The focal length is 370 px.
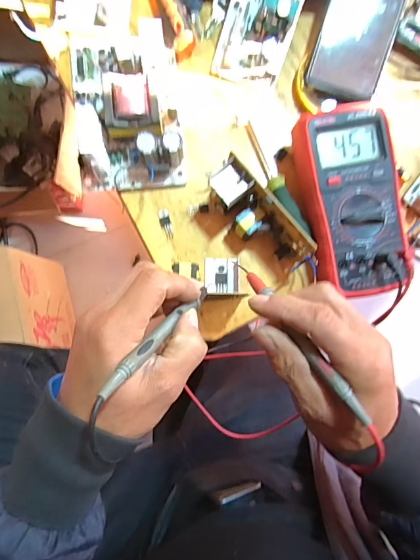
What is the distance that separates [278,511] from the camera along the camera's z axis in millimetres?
377

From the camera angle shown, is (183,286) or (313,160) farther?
(313,160)

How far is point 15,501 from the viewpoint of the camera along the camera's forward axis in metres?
0.241

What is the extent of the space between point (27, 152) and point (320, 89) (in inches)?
28.72

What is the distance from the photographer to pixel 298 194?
396 mm

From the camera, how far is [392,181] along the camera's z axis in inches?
14.05

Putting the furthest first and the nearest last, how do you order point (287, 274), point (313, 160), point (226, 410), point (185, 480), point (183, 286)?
point (226, 410) → point (185, 480) → point (287, 274) → point (313, 160) → point (183, 286)

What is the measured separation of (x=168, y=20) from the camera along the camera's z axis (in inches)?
15.38

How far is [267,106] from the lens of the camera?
1.330 ft

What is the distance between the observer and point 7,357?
1.635 ft

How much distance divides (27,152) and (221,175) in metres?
0.709

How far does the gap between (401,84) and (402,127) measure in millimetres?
48

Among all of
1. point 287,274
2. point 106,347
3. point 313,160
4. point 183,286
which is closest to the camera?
point 106,347

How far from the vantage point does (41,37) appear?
404mm

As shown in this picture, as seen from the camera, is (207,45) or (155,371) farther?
(207,45)

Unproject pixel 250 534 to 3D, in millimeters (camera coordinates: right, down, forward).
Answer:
(36, 221, 325)

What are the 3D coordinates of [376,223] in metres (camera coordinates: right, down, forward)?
(0.162, -0.055, 0.359)

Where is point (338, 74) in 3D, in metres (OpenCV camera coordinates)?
(0.134, -0.213, 0.384)

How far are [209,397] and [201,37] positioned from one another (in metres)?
0.498

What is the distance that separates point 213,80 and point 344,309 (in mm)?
296

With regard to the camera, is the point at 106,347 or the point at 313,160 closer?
the point at 106,347

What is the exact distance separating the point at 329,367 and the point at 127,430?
0.444ft

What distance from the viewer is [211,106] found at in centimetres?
40.4
